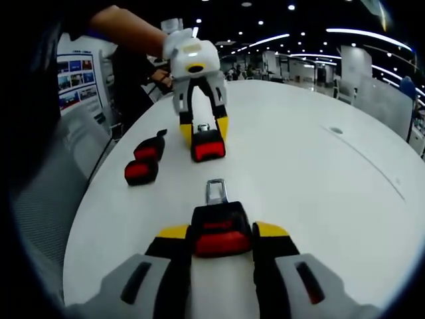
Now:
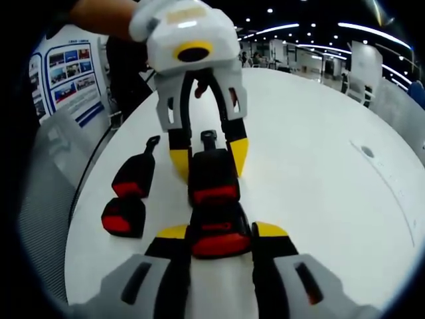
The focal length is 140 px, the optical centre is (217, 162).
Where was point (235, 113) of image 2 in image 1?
[219, 102]
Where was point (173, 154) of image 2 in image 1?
[182, 127]
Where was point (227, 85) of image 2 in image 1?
[214, 86]
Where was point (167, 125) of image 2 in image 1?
[178, 109]
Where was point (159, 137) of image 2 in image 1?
[166, 130]
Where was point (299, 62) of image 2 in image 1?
[291, 72]
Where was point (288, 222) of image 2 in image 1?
[260, 166]
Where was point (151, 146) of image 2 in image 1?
[160, 135]
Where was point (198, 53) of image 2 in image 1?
[198, 68]
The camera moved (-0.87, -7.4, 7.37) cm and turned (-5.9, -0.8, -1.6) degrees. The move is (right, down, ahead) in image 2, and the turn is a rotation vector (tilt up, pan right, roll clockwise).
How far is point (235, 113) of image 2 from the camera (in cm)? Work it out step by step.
In image 1: (219, 102)
Lens distortion: too large to triangulate
Depth ≈ 14.0 cm
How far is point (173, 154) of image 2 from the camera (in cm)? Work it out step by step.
In image 1: (182, 127)
Lens distortion: small
Corrected for the turn = (182, 127) rotated by (5.9, 0.8, 1.6) degrees = (184, 110)
Shift in y = 110 − 154 = -44 px
Pixels from centre = 110 − 162 = -52 px
Depth = (focal length × move down − pixels from centre × move ahead) ÷ shift = (140 × (-7.4) − (-52) × 7.37) ÷ (-44) = (-1036 − (-383.24)) ÷ (-44) = -652.76 ÷ (-44) = 14.8 cm
